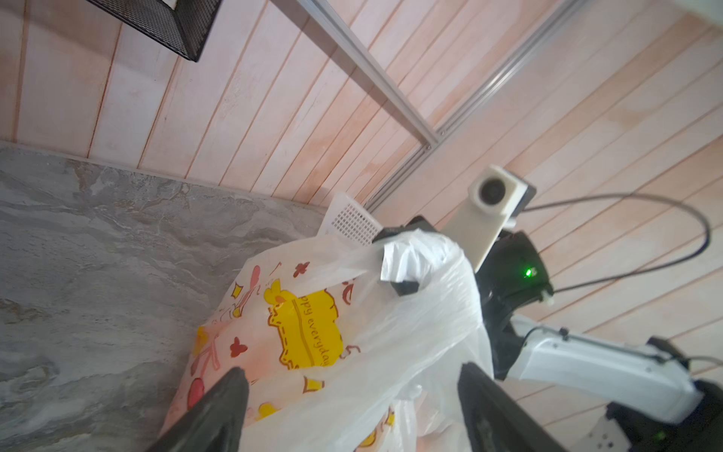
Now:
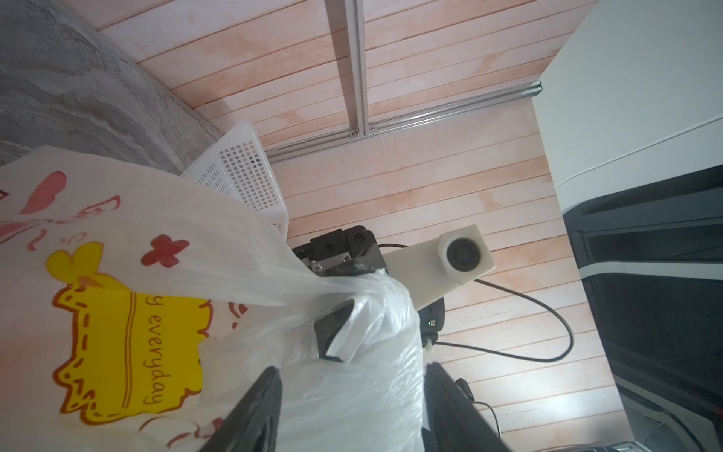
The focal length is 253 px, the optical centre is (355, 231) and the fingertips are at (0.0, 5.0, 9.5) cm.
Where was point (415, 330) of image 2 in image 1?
[458, 259]
